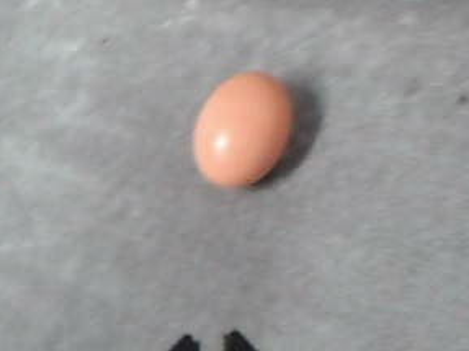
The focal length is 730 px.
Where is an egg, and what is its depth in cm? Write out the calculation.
Position in the image: (244, 128)
Opposite edges: (216, 183), (270, 75)
Size in the image = √((270 - 216)² + (183 - 75)²) = 121 px
Real size ≈ 5.7 cm
Depth = focal length · real size / size in the image = 730 · 5.7 / 121 = 34.4 cm
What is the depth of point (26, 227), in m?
0.41
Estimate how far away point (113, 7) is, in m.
0.46
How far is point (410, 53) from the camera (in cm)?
35.4
